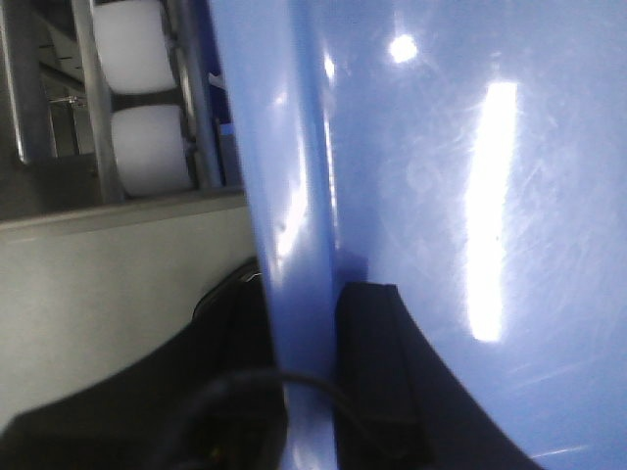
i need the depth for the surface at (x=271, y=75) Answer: About 3.3 inches from the camera.
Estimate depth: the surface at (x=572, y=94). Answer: It's roughly 5.1 inches from the lens.
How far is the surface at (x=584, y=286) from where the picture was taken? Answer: About 5.7 inches.
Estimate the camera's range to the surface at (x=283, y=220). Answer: Maybe 3.4 inches.
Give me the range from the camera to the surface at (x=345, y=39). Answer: It's about 4.9 inches away.
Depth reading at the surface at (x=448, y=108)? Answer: The camera is 5.0 inches from the surface at (x=448, y=108).
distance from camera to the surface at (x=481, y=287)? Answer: 5.6 inches from the camera.
